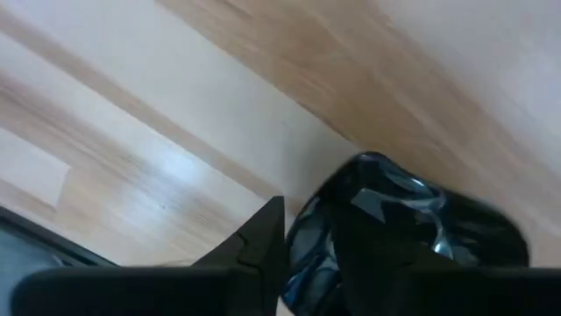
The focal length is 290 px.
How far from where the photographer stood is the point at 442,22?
0.08 m

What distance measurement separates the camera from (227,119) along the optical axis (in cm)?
10.3

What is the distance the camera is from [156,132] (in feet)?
0.36

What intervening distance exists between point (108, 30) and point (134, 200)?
74 mm

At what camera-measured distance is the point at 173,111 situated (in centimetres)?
10.5

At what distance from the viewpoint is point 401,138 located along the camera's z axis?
95 millimetres

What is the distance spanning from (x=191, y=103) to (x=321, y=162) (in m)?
0.05

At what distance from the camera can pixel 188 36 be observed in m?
0.09

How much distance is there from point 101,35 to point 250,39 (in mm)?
52

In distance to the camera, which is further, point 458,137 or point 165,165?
point 165,165

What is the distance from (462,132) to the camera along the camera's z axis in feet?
0.30

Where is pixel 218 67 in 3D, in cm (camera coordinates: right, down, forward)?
(-2.1, -3.1, 9.3)

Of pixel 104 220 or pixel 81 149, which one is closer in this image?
pixel 81 149

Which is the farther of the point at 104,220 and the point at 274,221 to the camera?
the point at 104,220

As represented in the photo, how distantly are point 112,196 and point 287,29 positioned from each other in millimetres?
110

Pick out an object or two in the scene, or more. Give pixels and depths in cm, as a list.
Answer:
- glossy plate (399, 223): 10.3 cm

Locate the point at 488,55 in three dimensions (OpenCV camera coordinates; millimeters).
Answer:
(58, -29, 79)

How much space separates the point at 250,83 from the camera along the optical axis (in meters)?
0.10
